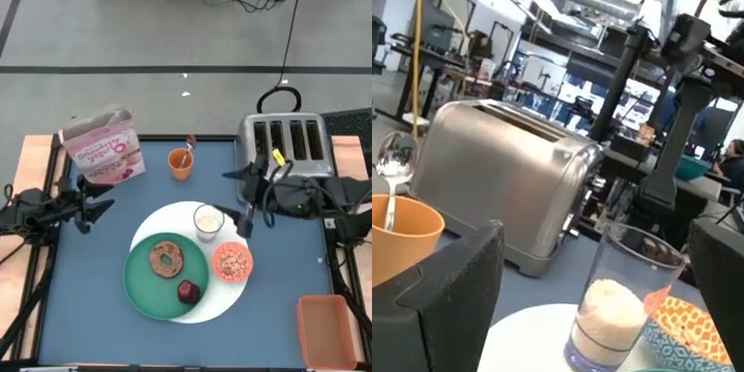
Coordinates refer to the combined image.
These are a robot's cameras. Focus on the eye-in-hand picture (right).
Along the tool's pointing axis, how far past the tip is the metal spoon at (x=395, y=160) (meters)? Answer in a sentence. It's 0.246 m.
In order to align with the metal spoon at (x=395, y=160), should the arm translate left or right? Answer in a sentence. For the metal spoon at (x=395, y=160), it's left.
